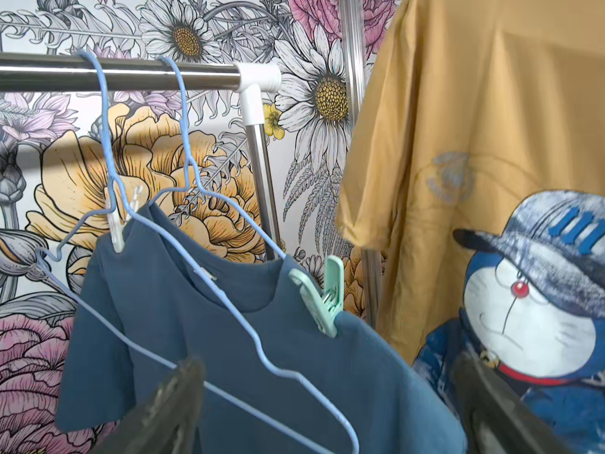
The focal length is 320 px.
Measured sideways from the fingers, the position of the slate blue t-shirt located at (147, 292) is 8 inches left.
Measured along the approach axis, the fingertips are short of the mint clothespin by 4 inches.
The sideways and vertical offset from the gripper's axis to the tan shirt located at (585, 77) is 8 inches right and 2 inches up.
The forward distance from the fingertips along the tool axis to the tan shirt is 9 inches.
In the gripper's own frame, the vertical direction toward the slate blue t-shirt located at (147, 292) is down.
